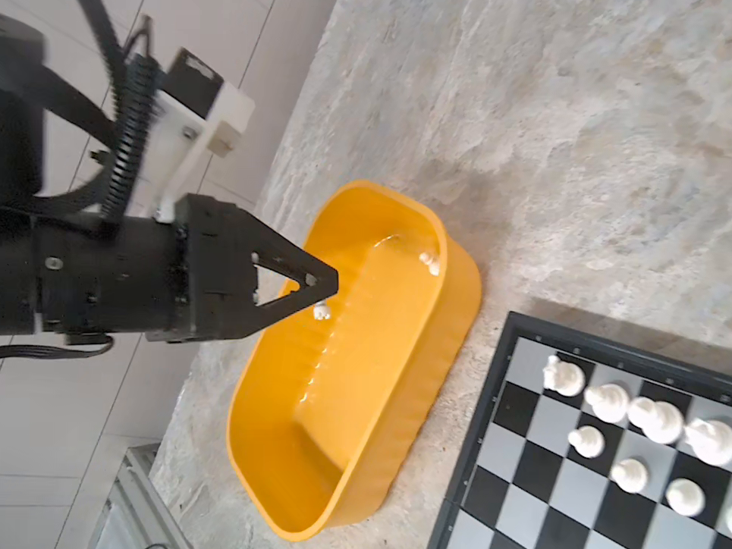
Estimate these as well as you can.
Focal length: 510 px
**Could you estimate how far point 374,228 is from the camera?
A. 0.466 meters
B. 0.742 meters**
A.

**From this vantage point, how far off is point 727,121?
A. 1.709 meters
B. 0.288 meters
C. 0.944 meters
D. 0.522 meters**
B.

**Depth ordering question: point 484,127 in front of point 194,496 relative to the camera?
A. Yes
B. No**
A.

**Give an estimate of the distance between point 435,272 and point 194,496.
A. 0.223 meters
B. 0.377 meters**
B.

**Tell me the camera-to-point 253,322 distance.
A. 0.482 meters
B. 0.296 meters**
B.

